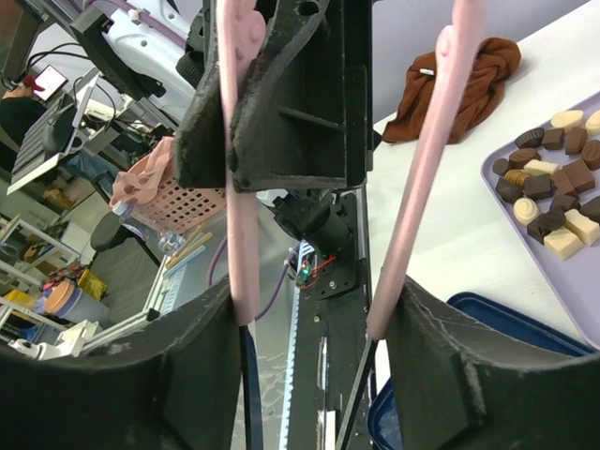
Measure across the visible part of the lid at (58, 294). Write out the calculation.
Actual size ≈ 27.4 cm
Endpoints: (47, 311), (69, 281)
Size in pixels = √((69 - 47)² + (311 - 281)²) = 37 px
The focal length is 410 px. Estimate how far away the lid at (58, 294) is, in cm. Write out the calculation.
Distance from the camera = focal length × actual size / size in pixels = 410 × 27.4 / 37 = 303.6 cm
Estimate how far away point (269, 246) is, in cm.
76.2
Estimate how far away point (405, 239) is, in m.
0.11
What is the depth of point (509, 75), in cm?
62.1
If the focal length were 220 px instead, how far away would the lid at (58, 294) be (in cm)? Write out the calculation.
Distance from the camera = focal length × actual size / size in pixels = 220 × 27.4 / 37 = 162.9 cm
